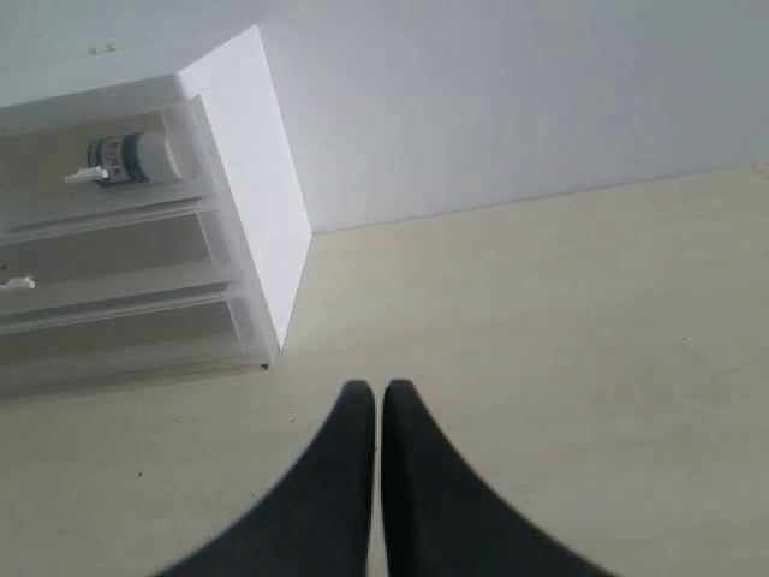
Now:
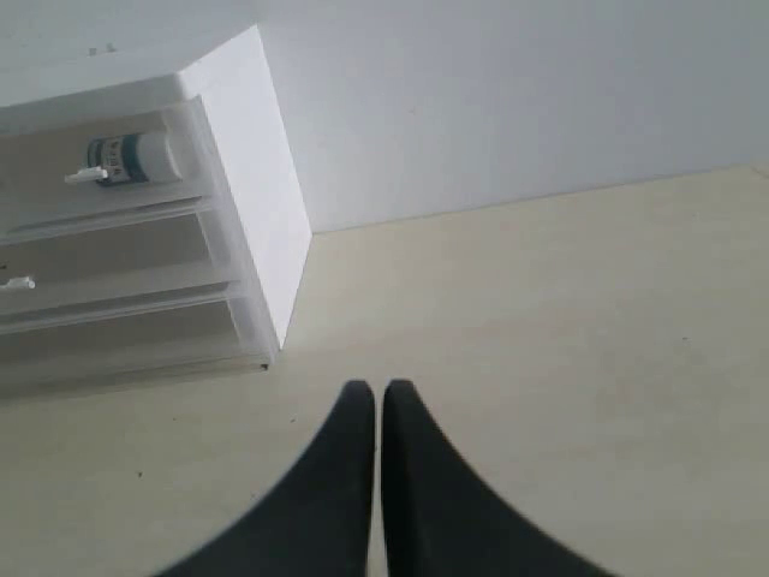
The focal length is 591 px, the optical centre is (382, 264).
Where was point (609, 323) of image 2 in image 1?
[610, 324]
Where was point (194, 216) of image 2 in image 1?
[193, 216]
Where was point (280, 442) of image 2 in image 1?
[280, 443]
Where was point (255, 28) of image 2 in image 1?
[255, 27]
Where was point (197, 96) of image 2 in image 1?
[197, 96]
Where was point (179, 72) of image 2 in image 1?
[179, 72]
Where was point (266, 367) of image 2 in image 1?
[266, 367]
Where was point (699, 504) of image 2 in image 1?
[700, 505]
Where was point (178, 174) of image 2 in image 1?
[178, 174]
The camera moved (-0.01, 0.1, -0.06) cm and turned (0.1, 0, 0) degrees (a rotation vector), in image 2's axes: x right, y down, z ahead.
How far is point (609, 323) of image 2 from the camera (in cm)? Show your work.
In image 1: (610, 324)
Lens distortion: small
Corrected for the turn = (610, 324) rotated by (-0.1, 0, 0) degrees = (610, 325)
Parallax in y = 325 − 323 = 2 px, too small to triangulate
Depth ≈ 47.0 cm
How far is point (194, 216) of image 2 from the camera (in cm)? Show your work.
In image 1: (193, 216)
Lens distortion: small
Corrected for the turn = (193, 216) rotated by (-0.1, 0, 0) degrees = (193, 217)
Parallax in x = 193 − 194 = -1 px, too small to triangulate
Depth ≈ 44.5 cm
